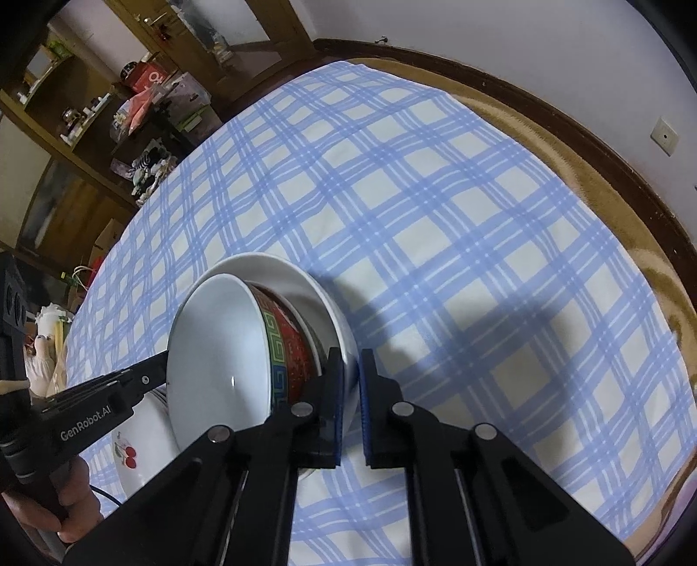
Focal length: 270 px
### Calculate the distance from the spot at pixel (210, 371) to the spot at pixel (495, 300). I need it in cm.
about 18.5 centimeters

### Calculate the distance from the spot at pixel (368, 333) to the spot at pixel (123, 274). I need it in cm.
about 40.6 centimeters

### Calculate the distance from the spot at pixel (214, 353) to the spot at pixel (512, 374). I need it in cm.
about 18.1 centimeters

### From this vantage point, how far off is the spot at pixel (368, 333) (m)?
about 0.164 meters

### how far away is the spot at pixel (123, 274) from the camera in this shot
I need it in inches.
about 12.6 inches

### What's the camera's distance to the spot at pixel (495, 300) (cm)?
about 14.5 centimeters

